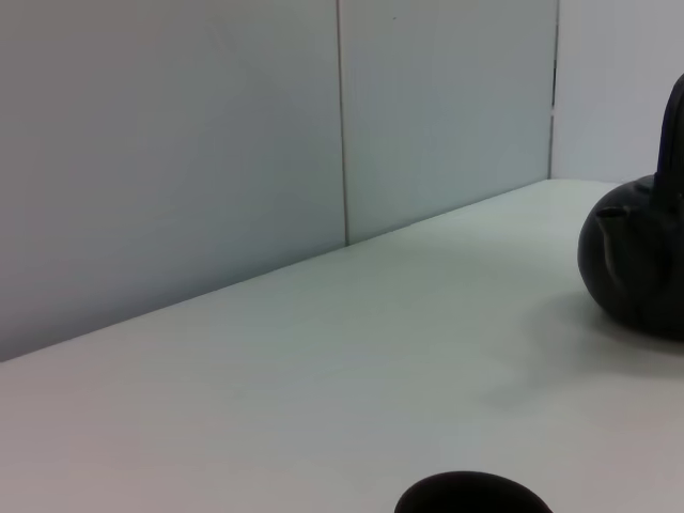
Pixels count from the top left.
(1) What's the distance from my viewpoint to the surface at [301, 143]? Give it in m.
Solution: around 0.584 m
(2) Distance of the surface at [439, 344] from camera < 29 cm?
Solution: no
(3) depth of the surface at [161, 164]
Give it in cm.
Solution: around 49.1 cm
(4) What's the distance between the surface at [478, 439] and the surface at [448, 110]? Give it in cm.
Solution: around 49.4 cm
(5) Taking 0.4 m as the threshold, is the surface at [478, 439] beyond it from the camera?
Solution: no
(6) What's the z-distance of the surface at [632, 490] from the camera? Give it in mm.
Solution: around 264 mm
